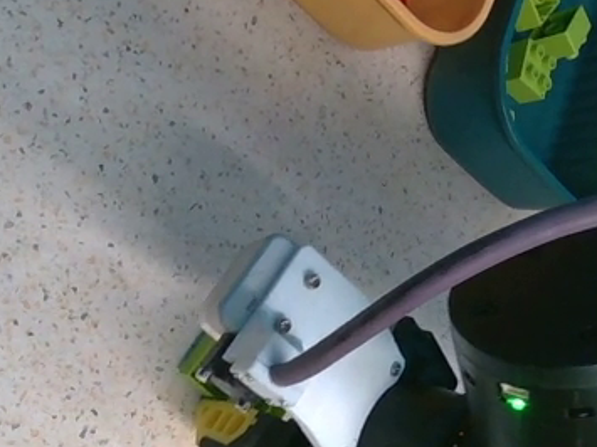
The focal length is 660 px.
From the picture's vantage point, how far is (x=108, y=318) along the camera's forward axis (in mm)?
295

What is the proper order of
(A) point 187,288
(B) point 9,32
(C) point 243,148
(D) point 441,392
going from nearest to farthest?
1. (D) point 441,392
2. (B) point 9,32
3. (A) point 187,288
4. (C) point 243,148

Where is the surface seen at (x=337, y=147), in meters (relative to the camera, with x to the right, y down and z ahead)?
(0.022, -0.044, 0.393)

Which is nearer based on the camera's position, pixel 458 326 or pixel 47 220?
pixel 458 326

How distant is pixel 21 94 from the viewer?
275 mm

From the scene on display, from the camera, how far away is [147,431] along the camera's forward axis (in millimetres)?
305

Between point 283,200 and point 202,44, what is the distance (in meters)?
0.092

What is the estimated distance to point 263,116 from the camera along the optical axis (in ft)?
1.178

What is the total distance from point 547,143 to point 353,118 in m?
0.190

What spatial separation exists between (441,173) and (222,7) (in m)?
0.189

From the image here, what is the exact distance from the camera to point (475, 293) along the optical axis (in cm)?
18.2

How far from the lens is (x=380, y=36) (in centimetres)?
36.2

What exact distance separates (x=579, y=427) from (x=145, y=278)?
20.6 centimetres

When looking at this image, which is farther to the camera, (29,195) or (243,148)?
(243,148)

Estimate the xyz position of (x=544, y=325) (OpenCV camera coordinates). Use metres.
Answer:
(0.060, 0.025, 0.165)

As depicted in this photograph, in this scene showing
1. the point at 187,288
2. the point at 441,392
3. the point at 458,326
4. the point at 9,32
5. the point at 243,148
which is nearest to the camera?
the point at 458,326

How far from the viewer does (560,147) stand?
1.667 feet

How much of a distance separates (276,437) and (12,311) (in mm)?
124

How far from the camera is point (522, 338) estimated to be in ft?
0.538

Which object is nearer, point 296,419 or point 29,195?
point 296,419

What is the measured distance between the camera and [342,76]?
1.303 ft

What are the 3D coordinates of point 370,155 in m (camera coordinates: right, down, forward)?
(0.043, -0.040, 0.411)

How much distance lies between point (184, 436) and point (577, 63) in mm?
419
